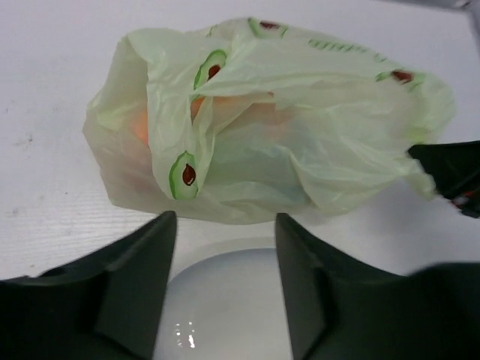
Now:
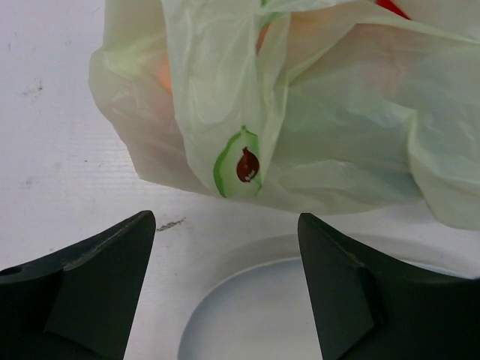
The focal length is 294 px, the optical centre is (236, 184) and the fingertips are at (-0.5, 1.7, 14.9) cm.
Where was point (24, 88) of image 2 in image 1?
[17, 139]
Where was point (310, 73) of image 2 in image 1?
[229, 129]
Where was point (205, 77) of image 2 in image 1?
[165, 123]
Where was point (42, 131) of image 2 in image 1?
[30, 172]
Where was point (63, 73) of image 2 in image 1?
[50, 129]
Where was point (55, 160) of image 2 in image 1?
[40, 194]
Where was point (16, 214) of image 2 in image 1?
[1, 238]
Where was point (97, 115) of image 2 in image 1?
[77, 160]
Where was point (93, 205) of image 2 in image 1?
[71, 227]
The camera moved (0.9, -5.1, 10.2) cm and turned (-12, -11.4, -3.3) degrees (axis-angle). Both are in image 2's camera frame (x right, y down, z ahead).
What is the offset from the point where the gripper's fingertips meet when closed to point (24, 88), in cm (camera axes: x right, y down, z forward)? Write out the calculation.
Same point in image 1: (17, 139)
Lens distortion: small
Without the rotation = (17, 139) rotated by (12, 11.4, 3.3) degrees = (92, 72)
Parallax in x = 92 - 24 = 68 px
Pixels from centre = 92 - 236 = -144 px
Depth = (focal length * move right - pixels from centre * move ahead) / parallax = (294 * 0.9 - (-144) * 10.2) / 68 = (264.6 - (-1468.8)) / 68 = 1733.4 / 68 = 25.5 cm
Right of the camera ~ -18.7 cm
Down from the camera ~ -8.5 cm
Offset = (right, down, depth) - fingertips = (-18.7, -8.5, 25.5) - (-0.5, 1.7, 14.9) = (-18.2, -10.2, 10.6) cm
Between the fingers? no
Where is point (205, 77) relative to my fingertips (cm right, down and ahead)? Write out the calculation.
Same point in image 1: (165, 123)
Lens distortion: small
Without the rotation = (165, 123) rotated by (12, 11.4, 3.3) degrees = (228, 55)
Parallax in x = 228 - 205 = 23 px
Pixels from centre = 228 - 236 = -8 px
Depth = (focal length * move right - pixels from centre * move ahead) / parallax = (294 * 0.9 - (-8) * 10.2) / 23 = (264.6 - (-81.6)) / 23 = 346.2 / 23 = 15.1 cm
Right of the camera = (x - centre x) * depth / focal length = (205 - 236) * 15.1 / 294 = -1.6 cm
Down from the camera = (y - centre y) * depth / focal length = (77 - 184) * 15.1 / 294 = -5.5 cm
Offset = (right, down, depth) - fingertips = (-1.6, -5.5, 15.1) - (-0.5, 1.7, 14.9) = (-1.1, -7.2, 0.2) cm
Between the fingers? no
